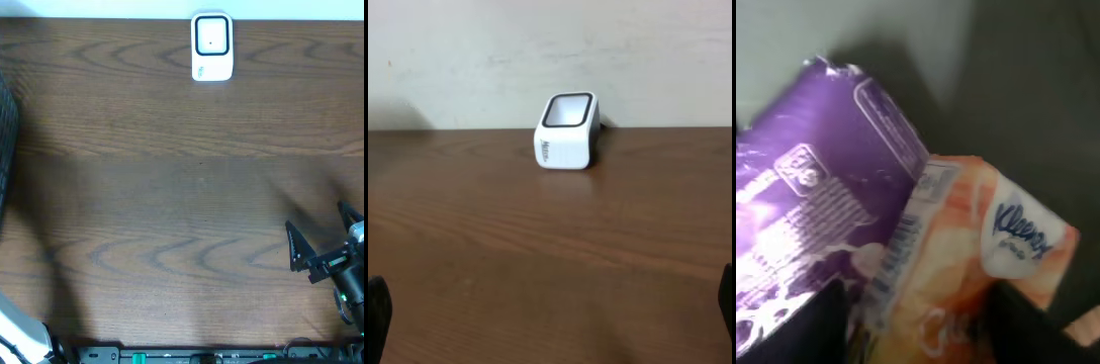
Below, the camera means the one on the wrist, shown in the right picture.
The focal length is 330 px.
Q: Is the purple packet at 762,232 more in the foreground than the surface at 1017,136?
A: Yes
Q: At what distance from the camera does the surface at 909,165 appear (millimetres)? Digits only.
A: 89
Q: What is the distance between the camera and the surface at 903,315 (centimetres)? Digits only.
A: 7.1
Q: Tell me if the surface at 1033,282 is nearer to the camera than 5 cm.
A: No
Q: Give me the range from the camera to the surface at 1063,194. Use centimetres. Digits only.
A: 16.3
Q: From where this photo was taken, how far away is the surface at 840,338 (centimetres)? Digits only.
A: 8.2
